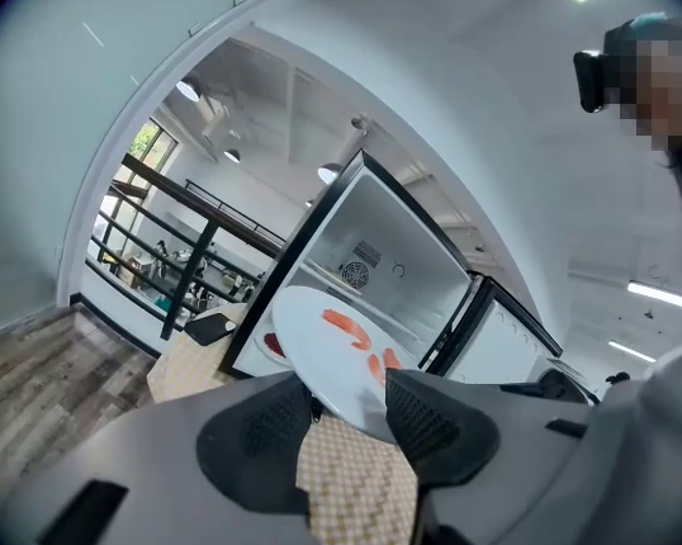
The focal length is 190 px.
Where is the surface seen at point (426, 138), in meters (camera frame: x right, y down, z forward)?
(0.594, -0.942, 1.116)

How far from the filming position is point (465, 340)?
0.378 m

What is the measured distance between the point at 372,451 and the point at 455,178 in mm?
1673

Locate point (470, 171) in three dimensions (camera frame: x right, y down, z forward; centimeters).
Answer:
(104.1, -81.7, 126.0)

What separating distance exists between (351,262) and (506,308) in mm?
424

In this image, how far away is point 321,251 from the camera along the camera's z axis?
508 mm

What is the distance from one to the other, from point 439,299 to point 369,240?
25.3 cm

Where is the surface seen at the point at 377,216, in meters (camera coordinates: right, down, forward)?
(0.083, -0.130, 0.425)

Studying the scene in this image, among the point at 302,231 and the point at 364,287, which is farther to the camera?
the point at 364,287

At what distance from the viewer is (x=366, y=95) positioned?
3.280 ft

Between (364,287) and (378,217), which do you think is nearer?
(378,217)

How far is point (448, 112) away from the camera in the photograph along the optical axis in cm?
110.4

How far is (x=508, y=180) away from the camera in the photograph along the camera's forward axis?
1.381 meters

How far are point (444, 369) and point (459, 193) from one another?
152.7 centimetres

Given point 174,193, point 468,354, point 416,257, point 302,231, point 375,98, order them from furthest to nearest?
point 375,98 > point 174,193 > point 416,257 > point 468,354 > point 302,231

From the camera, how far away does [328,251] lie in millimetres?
515

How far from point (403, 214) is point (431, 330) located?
0.291m

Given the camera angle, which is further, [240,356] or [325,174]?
[325,174]

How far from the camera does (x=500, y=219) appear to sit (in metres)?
1.440

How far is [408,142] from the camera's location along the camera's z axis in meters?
1.212

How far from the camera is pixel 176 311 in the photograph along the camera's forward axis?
37.21 inches

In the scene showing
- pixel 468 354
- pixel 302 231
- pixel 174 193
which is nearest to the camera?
pixel 302 231

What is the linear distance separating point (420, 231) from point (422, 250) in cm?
9.2
